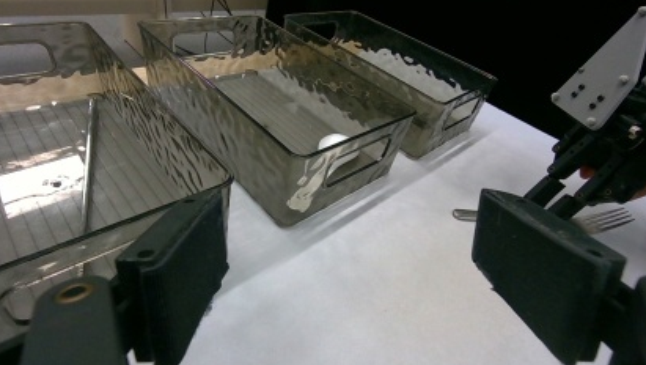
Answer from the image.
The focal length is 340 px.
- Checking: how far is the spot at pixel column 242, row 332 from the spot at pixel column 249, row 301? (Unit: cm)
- 2.2 centimetres
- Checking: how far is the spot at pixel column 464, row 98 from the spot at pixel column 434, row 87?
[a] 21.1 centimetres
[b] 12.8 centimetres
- [b]
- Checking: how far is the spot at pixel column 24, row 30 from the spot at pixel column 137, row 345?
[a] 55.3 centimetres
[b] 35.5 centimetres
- [b]
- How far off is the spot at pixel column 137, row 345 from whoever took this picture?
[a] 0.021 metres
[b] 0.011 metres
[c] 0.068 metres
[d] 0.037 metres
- [c]
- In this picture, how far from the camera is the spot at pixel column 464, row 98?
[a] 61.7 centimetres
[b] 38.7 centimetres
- [b]
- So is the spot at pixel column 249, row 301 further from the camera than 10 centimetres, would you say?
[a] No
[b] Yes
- [b]
